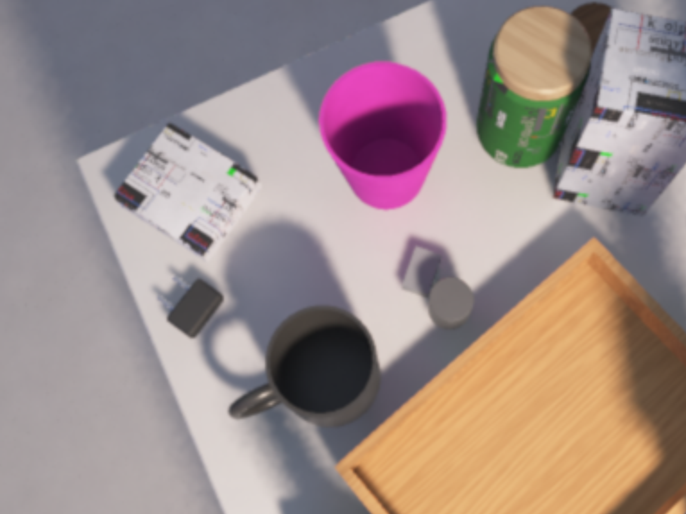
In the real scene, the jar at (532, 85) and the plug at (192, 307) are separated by 303 millimeters, point to point.
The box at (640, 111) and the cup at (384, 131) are 242 millimeters apart.
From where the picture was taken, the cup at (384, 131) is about 766 millimeters away.
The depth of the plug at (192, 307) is 739 millimeters.
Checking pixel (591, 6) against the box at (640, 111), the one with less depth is the box at (640, 111).
